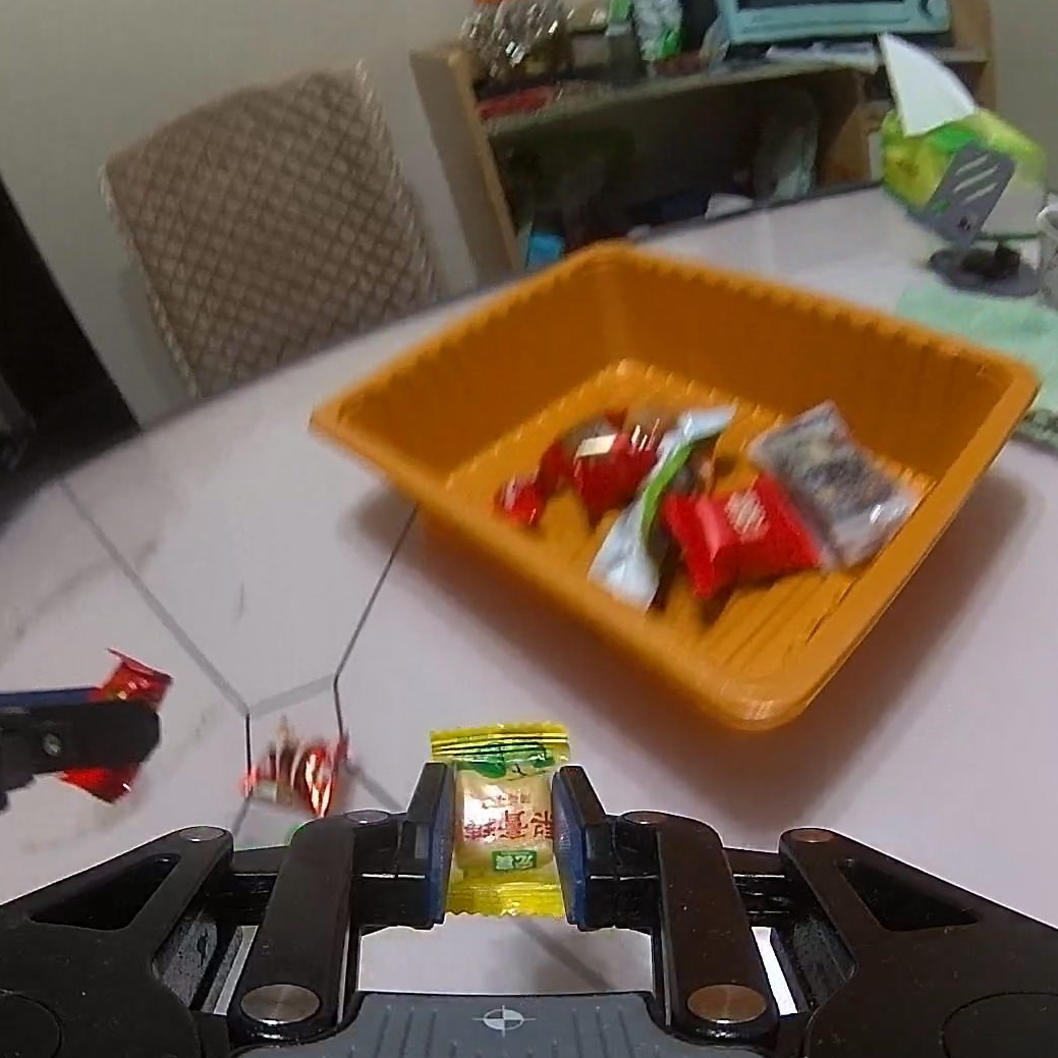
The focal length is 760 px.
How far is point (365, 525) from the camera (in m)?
0.41
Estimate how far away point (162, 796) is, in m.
0.31
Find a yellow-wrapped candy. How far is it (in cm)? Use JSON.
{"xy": [506, 874], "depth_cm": 13.3}
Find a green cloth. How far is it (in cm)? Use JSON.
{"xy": [1026, 331], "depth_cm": 33.9}
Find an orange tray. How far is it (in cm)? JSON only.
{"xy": [619, 327], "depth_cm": 43.2}
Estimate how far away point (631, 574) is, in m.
0.30
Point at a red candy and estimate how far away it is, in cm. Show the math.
Location: (749, 534)
Opposite edges: (730, 493), (755, 580)
Size in pixels = √((755 - 730)² + (580 - 493)²) = 91 px
Actual size ≈ 3.6 cm
Distance from the camera = focal length · actual size / size in pixels = 760 · 3.6 / 91 = 30.1 cm
